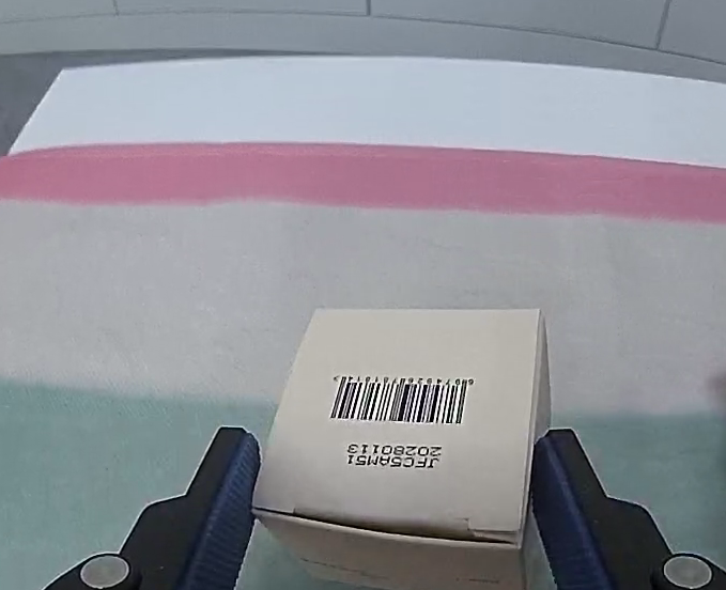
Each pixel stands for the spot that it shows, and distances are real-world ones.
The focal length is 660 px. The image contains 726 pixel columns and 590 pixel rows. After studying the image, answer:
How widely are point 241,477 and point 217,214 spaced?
0.149 m

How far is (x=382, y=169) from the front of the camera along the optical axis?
0.247 metres

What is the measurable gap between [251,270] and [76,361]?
6.8 centimetres

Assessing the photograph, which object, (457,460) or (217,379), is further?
(217,379)

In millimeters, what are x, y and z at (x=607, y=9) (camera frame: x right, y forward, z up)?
(372, 888, 438)

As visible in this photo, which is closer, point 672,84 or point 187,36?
point 672,84

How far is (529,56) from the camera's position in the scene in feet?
3.258

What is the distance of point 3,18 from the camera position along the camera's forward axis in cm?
109.6

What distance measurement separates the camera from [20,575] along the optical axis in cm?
16.0

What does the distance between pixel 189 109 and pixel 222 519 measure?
22.4 cm

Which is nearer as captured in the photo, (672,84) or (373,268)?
(373,268)

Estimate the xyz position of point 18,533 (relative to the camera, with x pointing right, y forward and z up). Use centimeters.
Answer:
(-10.3, 16.8, -7.1)

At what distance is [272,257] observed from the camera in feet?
0.737

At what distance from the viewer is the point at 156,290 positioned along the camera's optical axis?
21.9cm

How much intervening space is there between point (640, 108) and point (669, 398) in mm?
144

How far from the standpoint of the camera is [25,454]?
183mm

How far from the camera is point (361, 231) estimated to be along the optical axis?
0.230 m
